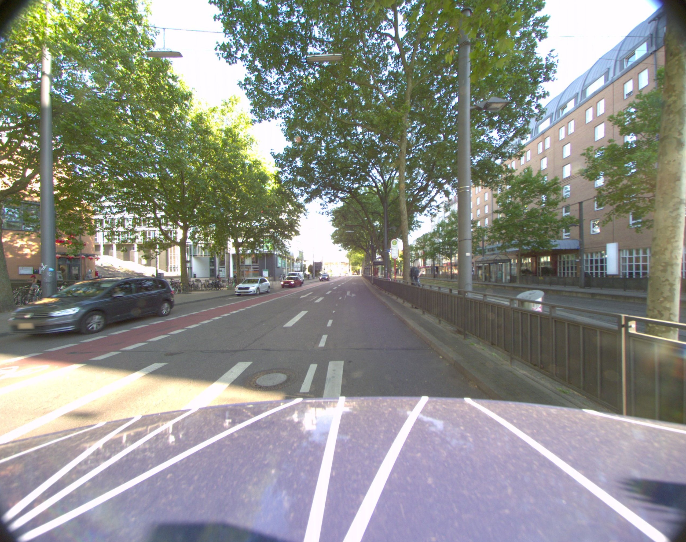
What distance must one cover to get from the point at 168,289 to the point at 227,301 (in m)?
6.57

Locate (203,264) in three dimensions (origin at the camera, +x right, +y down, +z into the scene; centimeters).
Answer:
(-3987, -179, 6947)

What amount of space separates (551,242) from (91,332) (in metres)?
30.4

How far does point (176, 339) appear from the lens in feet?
22.0

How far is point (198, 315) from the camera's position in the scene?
1071 cm

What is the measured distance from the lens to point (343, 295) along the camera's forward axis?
1812 centimetres

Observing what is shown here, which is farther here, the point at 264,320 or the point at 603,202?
the point at 603,202

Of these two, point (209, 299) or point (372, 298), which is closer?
point (372, 298)

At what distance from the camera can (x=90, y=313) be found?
696 centimetres

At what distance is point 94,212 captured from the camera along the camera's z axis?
63.4ft

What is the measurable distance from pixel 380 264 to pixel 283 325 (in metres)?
20.1

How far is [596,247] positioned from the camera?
1156 inches

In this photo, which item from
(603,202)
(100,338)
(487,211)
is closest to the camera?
(100,338)

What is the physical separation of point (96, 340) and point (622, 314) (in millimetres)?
17796

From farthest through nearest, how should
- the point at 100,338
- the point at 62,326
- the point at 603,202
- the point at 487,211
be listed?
the point at 487,211 → the point at 603,202 → the point at 100,338 → the point at 62,326

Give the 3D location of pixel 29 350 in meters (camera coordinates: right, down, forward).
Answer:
(-7.84, 1.98, 6.04)

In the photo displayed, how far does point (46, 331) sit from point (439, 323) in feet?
34.0

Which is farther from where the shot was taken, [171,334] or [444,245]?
[444,245]

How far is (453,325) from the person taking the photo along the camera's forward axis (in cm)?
541

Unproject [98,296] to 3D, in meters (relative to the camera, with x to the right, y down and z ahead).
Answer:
(-8.74, 0.90, 8.68)

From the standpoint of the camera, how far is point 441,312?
6005 mm

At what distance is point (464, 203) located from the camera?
512 cm

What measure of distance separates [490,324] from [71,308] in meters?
10.4
